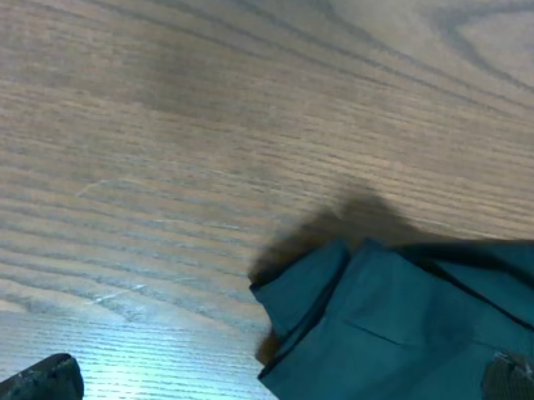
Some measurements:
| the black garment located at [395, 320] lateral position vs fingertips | right 7.9 cm |
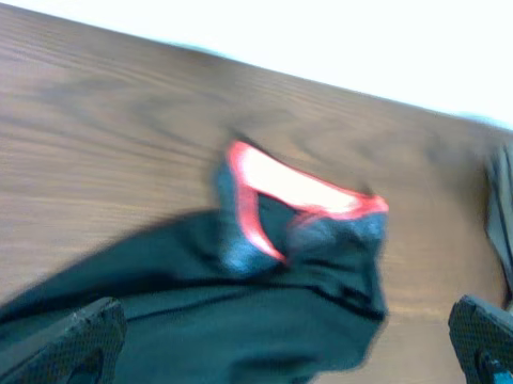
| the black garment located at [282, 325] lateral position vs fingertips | left 0.7 cm |
